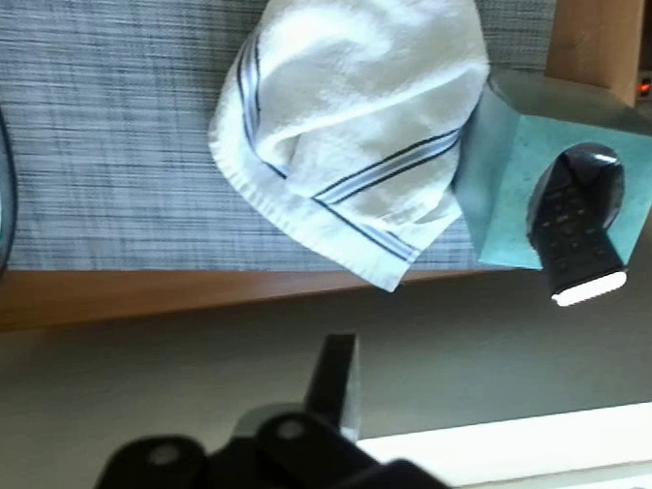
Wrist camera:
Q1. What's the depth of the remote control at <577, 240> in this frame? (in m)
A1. 0.480m

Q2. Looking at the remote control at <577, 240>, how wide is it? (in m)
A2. 0.051m

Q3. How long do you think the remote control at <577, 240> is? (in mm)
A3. 87mm

